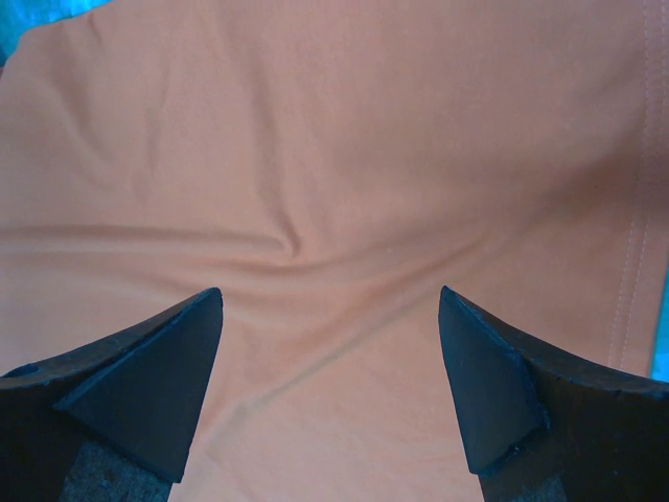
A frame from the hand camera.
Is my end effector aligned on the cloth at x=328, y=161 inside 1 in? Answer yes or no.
Yes
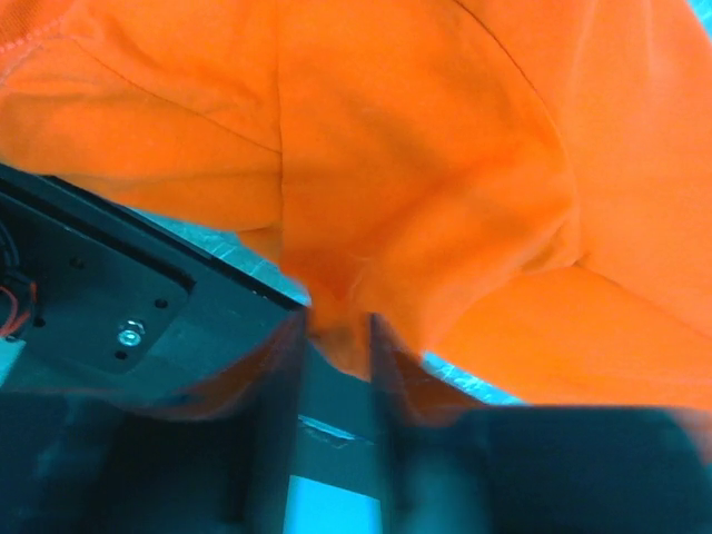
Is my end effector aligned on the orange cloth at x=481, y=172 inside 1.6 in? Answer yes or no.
No
